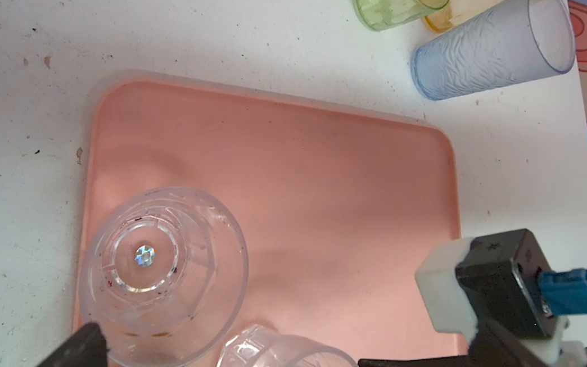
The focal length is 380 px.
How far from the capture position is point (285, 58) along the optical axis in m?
0.348

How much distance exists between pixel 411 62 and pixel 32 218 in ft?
1.298

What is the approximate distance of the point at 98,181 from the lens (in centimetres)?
26.0

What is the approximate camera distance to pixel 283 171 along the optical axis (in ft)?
1.107

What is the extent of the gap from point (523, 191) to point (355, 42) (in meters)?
0.330

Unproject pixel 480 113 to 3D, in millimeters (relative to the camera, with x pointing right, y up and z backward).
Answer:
(250, 89, -501)

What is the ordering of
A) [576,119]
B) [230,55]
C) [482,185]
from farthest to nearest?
[576,119]
[482,185]
[230,55]

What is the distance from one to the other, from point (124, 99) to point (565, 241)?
63.0 centimetres

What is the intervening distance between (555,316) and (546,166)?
51.8 cm

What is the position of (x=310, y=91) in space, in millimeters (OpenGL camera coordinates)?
(16, 86, -362)

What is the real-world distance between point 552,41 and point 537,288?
31.6cm

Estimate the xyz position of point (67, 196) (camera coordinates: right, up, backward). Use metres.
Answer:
(-0.151, -0.007, -0.254)

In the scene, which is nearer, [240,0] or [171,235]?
[171,235]

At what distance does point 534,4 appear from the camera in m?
0.336

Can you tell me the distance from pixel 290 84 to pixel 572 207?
0.519 meters

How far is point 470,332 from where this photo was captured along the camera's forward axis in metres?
0.167

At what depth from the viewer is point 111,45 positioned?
27.0cm

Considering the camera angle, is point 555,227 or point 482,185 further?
point 555,227

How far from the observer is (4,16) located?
236 millimetres

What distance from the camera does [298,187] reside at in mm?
345

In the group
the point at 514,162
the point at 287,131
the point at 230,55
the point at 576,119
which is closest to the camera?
the point at 230,55

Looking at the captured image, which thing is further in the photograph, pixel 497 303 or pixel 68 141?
pixel 68 141

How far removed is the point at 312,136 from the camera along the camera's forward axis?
1.167 ft
